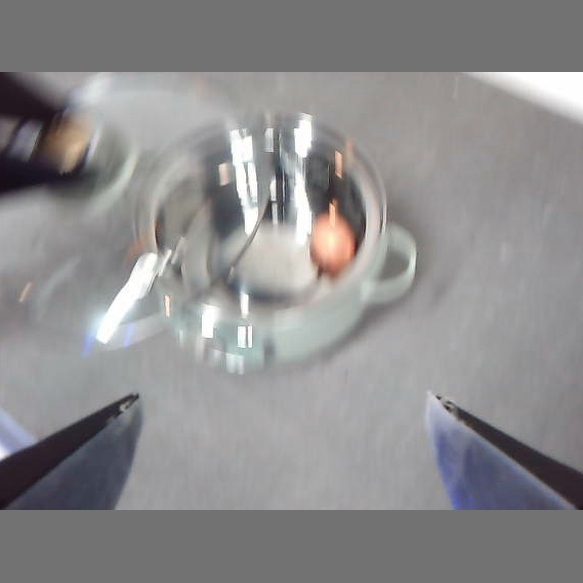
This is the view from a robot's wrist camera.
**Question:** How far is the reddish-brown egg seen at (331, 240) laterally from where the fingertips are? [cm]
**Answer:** Right: 4.1 cm.

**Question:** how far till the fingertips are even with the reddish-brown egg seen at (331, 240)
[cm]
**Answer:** 37.0 cm.

